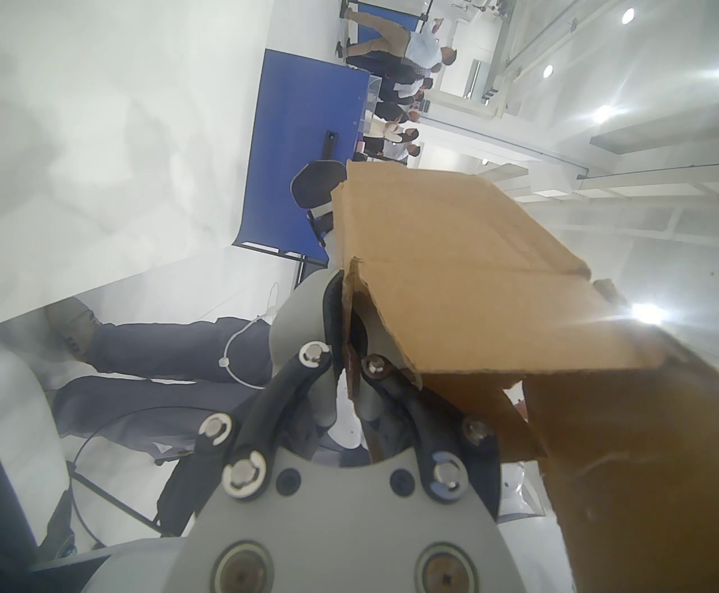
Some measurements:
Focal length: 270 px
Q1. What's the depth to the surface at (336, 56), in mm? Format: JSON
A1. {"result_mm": 3614}

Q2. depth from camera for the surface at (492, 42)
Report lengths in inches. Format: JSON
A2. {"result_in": 195.7}

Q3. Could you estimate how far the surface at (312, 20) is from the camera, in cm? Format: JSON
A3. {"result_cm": 239.8}

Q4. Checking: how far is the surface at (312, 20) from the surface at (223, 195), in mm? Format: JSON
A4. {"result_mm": 3135}

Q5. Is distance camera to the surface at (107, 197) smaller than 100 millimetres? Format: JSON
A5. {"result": false}

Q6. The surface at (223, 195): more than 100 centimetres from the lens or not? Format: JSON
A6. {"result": false}

